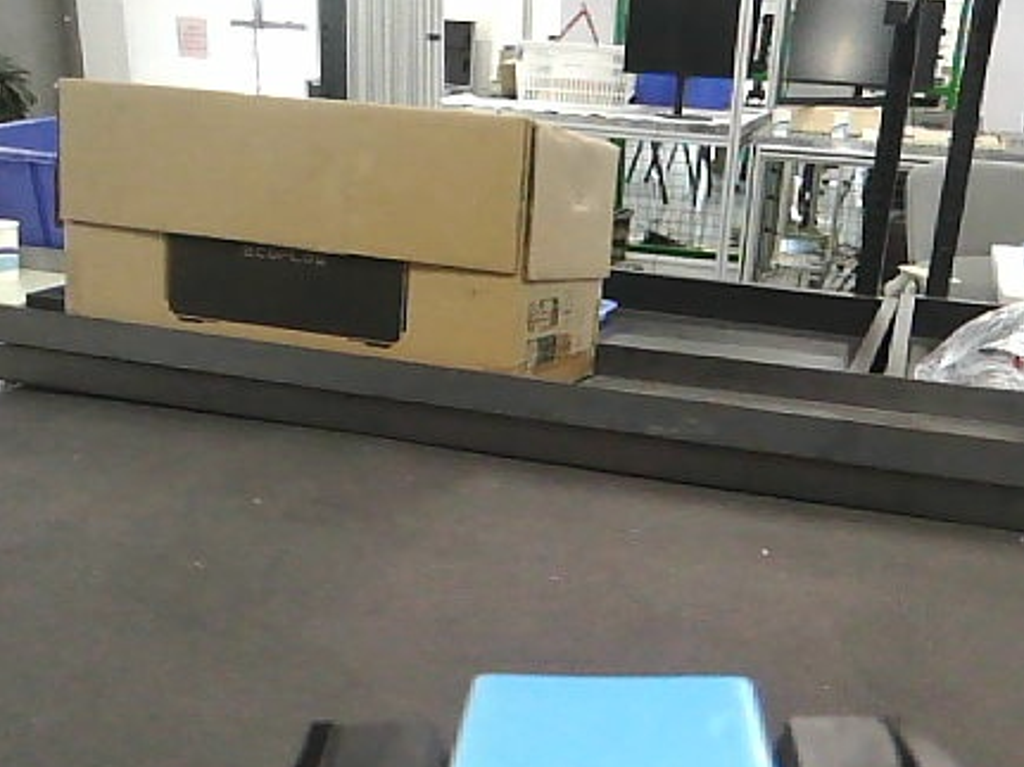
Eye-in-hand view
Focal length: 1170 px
<question>After a vertical flip of this frame, where would the box at (324, 224) appear: left or right?</question>
<answer>left</answer>
<question>Would a gripper nudging the box at (324, 224) straight to the image's closest side edge push it right or left?</question>
<answer>left</answer>
